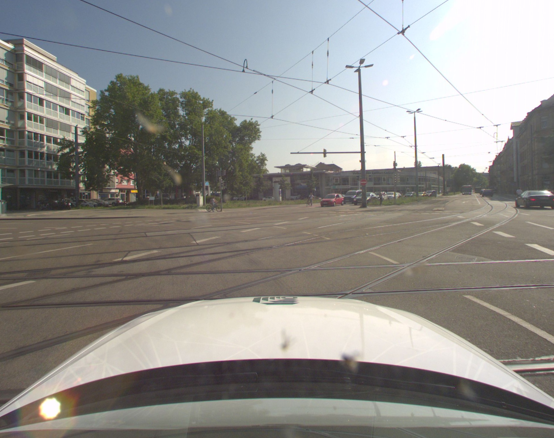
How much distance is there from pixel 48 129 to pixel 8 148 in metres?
6.15

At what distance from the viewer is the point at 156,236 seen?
10457mm

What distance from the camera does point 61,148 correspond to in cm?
3730

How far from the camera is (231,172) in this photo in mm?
49207

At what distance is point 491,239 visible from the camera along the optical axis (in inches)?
331

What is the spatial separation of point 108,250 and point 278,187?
45596 millimetres

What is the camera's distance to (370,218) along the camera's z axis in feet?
51.4

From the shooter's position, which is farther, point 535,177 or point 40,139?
point 535,177

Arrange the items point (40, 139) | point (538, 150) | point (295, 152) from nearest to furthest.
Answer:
point (295, 152) < point (40, 139) < point (538, 150)

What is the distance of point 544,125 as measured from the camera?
48274mm

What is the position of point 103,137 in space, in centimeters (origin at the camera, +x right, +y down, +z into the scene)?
(-2448, -1139, 3719)

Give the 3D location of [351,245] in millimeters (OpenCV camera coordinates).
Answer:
(2079, 711, 7777)

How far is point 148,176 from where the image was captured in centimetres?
5202

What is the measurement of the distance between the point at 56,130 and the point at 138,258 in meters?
50.1

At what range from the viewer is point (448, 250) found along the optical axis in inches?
282

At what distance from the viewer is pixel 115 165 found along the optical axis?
42.8 m

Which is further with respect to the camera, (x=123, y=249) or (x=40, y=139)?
(x=40, y=139)

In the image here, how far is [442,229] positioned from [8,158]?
5163cm

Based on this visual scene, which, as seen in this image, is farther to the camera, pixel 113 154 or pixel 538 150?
pixel 538 150

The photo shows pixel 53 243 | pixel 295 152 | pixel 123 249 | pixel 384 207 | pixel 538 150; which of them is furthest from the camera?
pixel 538 150

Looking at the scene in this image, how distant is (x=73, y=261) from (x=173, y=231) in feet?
17.1

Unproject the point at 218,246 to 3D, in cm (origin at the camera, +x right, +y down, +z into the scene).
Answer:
(-173, 76, 809)

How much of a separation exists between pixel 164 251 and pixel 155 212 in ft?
66.0
